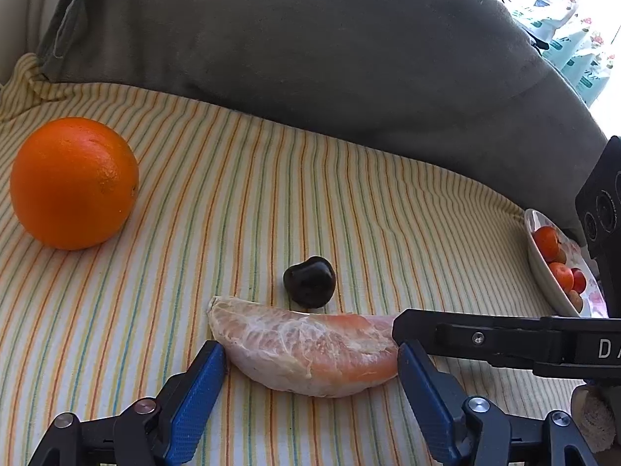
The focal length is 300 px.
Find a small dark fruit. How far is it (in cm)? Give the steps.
Location: (310, 281)
Opposite edges: (287, 295), (335, 273)
Size in the image = √((335 − 287)² + (295 − 273)²) = 53 px
Physical size ≈ 2.5 cm
Depth = focal length × physical size / size in the image = 300 × 2.5 / 53 = 14.2 cm
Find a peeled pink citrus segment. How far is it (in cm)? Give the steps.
Location: (306, 355)
Opposite edges: (296, 393), (305, 313)
Size in the image = √((305 − 296)² + (393 − 313)²) = 81 px
Physical size ≈ 3.2 cm
Depth = focal length × physical size / size in the image = 300 × 3.2 / 81 = 11.9 cm
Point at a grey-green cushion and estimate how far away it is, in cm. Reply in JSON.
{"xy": [318, 46], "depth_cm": 18.5}
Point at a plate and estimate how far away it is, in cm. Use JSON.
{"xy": [543, 274], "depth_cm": 23.1}
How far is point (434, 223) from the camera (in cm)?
23.4
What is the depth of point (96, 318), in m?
0.10
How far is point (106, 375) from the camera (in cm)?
9.3
